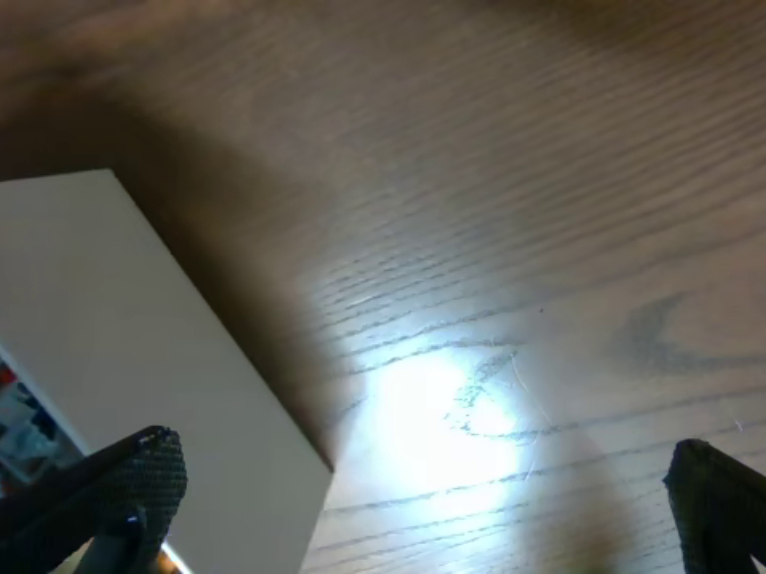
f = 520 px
Q: Identify whether the container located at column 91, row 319 is left or right of the gripper in the image.
A: left
Q: By how much should the gripper move forward to bring its tips level with the container?
A: approx. 9.2 centimetres
